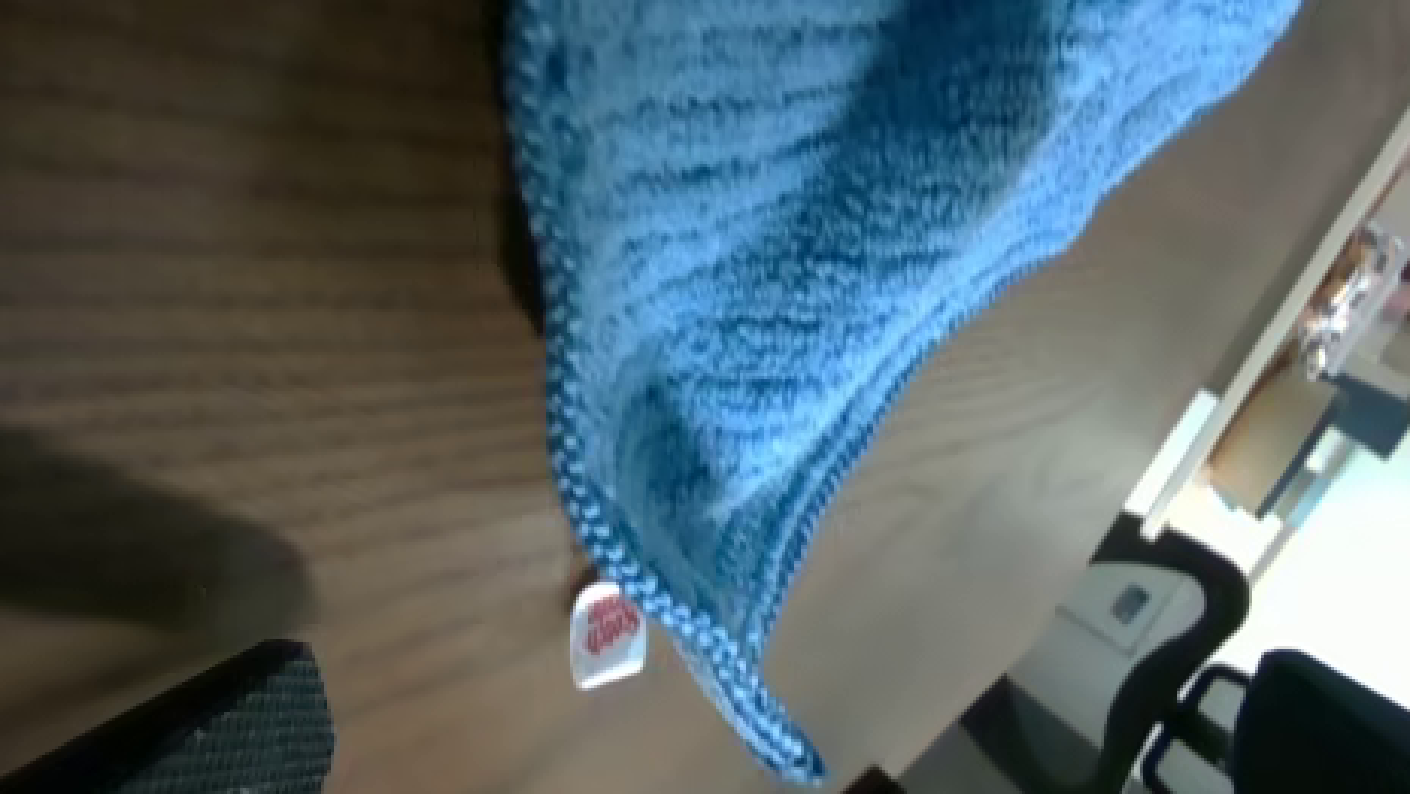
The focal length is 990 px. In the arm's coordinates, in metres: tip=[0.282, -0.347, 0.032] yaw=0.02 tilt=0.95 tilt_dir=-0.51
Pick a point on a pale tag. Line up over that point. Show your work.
Pale tag: at (604, 619)
Where the gripper would land: (480, 457)
Offset right in the image ≈ 0.009 m
Offset up in the image ≈ -0.058 m
Image right, in the arm's axes = (cos(yaw), sin(yaw)) = (cos(0.02), sin(0.02)) = (1.000, 0.020)
Image up, in the arm's axes = (-sin(yaw), cos(yaw)) = (-0.020, 1.000)
Move = offset right · image right + offset up · image up = 0.009 · (1.000, 0.020) + (-0.058) · (-0.020, 1.000) = (0.010, -0.058) m
New position = tip + move = (0.282, -0.347) + (0.010, -0.058) = (0.292, -0.405) m
Length of the move = √(0.010² + (-0.058)²) = 0.059 m
Lined up before moving (within 0.02 m)? 0.059 ≥ 0.02, so no
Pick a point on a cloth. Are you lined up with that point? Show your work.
Cloth: at (880, 10)
Where the gripper would land: (480, 457)
Offset right in the image ≈ 0.064 m
Offset up in the image ≈ 0.030 m
Image right, in the arm's axes = (cos(yaw), sin(yaw)) = (cos(0.02), sin(0.02)) = (1.000, 0.020)
Image up, in the arm's axes = (-sin(yaw), cos(yaw)) = (-0.020, 1.000)
Move = offset right · image right + offset up · image up = 0.064 · (1.000, 0.020) + 0.030 · (-0.020, 1.000) = (0.063, 0.031) m
New position = tip + move = (0.282, -0.347) + (0.063, 0.031) = (0.345, -0.316) m
Length of the move = √(0.063² + 0.031²) = 0.070 m
Lined up (within 0.02 m)? 0.070 ≥ 0.02, so no
